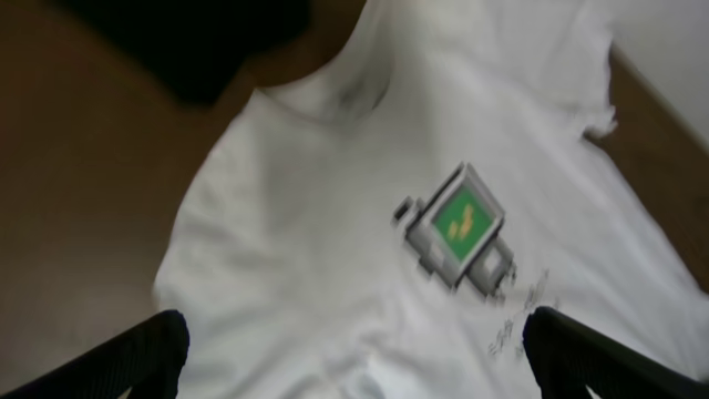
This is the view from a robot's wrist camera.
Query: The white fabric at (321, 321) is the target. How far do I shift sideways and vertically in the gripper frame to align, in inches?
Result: left by 1.2, then down by 6.3
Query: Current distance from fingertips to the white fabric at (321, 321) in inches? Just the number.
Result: 9.1
